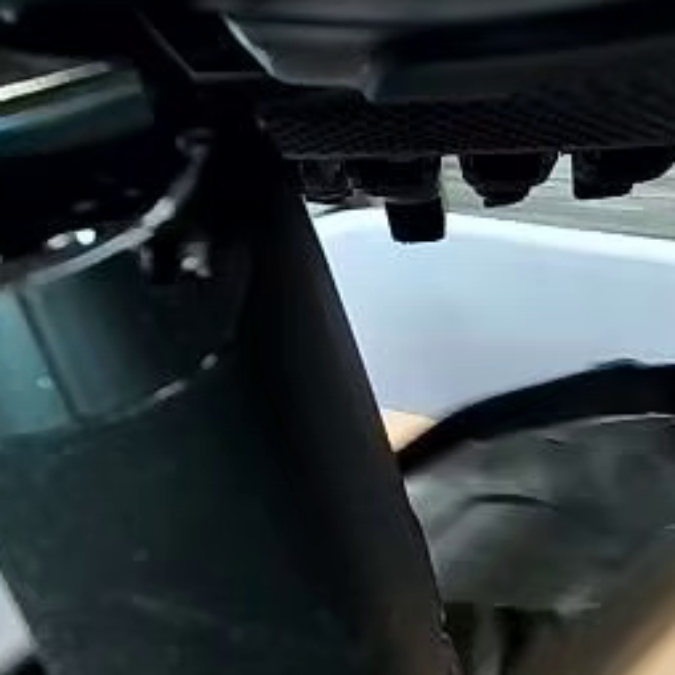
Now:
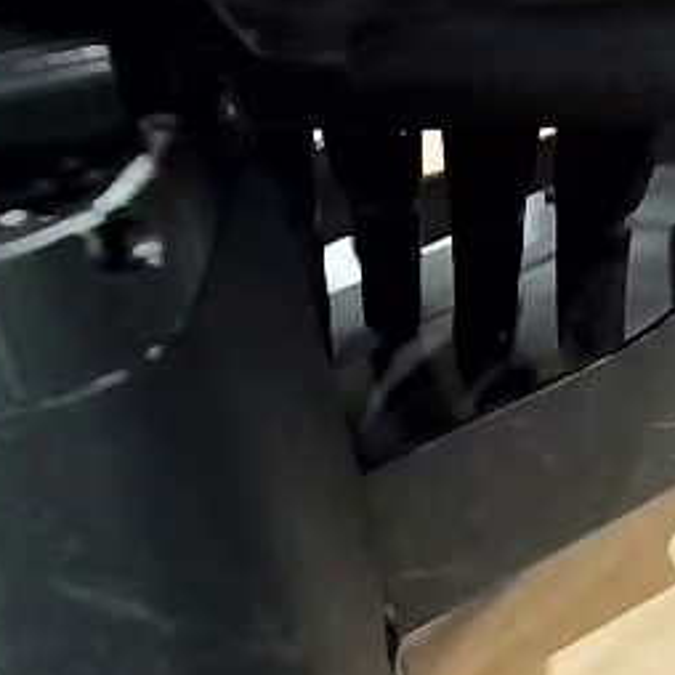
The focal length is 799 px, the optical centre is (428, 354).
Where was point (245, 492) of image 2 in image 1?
on the gripper
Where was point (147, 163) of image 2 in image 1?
moved
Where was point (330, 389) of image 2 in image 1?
on the gripper
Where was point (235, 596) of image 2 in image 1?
on the gripper
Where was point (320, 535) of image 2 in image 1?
on the gripper
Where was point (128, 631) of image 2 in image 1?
on the gripper
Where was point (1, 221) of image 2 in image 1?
on the gripper
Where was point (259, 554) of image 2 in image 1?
on the gripper
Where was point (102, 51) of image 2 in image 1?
on the gripper
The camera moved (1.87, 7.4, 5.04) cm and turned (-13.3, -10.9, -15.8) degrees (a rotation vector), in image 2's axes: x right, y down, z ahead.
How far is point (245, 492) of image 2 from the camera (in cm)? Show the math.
In image 1: it moves with the camera, so can't triangulate
Depth by eye ≈ 6.7 cm
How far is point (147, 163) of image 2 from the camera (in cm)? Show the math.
In image 1: it moved, so can't triangulate
Depth by eye ≈ 5.5 cm
